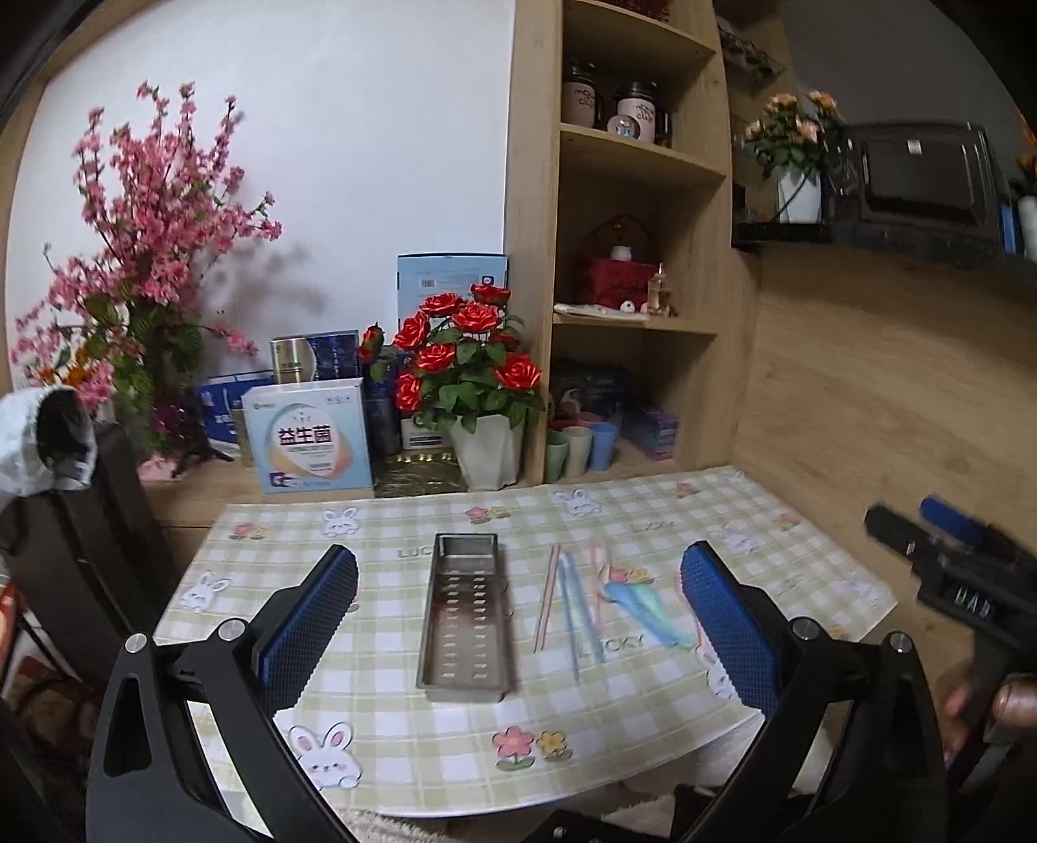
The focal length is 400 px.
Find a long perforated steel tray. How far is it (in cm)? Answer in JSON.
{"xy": [466, 659], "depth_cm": 42.5}
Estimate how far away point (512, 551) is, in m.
0.633
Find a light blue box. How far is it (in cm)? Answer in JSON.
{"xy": [308, 434], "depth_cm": 77.1}
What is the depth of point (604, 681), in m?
0.398
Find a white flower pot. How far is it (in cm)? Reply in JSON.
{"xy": [491, 452], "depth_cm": 80.6}
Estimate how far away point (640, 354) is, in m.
1.163
